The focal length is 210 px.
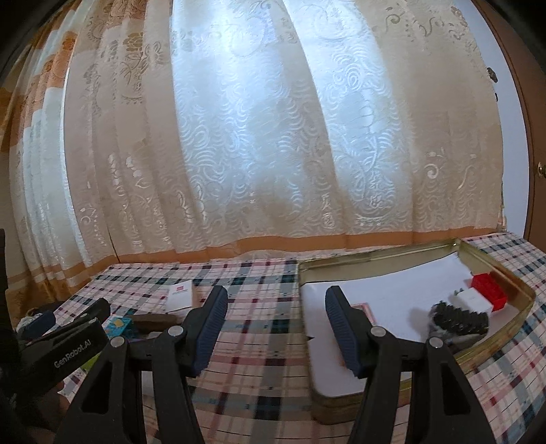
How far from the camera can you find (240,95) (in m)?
0.34

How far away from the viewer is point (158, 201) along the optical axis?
412 mm

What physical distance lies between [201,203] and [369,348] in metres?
0.38

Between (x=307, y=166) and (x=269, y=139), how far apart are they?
0.285 ft

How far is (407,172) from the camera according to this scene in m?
0.32

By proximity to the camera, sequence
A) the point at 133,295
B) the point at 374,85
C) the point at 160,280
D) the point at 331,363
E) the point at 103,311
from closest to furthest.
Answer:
1. the point at 103,311
2. the point at 331,363
3. the point at 374,85
4. the point at 133,295
5. the point at 160,280

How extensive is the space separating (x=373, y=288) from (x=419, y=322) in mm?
89

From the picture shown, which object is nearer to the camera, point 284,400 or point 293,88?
point 284,400

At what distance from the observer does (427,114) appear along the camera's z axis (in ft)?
0.89

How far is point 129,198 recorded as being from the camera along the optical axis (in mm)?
406

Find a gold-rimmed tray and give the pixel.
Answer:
(501, 318)

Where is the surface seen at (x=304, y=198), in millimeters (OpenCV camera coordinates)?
(52, -66, 371)

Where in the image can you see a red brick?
[490,290]

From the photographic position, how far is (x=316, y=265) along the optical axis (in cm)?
28.1

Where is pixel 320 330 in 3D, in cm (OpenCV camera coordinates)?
(4.9, 10.4, 21.0)

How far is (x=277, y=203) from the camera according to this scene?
15.51 inches

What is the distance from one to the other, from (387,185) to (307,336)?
0.29m

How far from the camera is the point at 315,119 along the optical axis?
0.993ft

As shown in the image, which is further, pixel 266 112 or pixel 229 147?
pixel 229 147
